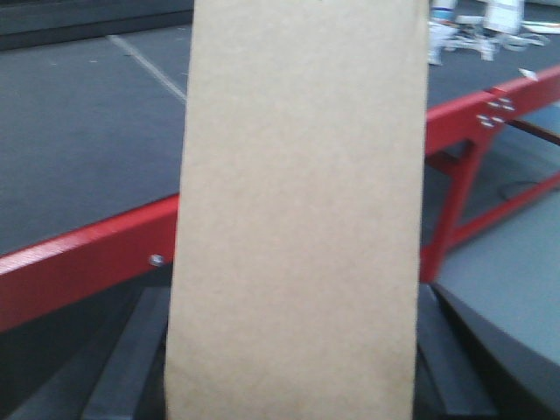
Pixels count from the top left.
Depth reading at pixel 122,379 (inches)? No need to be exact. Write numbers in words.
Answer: Three inches
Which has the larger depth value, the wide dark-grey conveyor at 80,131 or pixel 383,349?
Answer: The wide dark-grey conveyor at 80,131
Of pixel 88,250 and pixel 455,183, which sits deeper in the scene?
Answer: Pixel 455,183
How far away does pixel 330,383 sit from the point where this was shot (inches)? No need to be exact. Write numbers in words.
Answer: Three inches
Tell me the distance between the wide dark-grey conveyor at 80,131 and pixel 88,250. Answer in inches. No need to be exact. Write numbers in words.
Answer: Thirteen inches
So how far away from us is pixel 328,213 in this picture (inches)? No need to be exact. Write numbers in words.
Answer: Four inches
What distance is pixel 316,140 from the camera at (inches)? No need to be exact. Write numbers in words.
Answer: Four inches
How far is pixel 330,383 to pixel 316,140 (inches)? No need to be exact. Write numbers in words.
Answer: Two inches
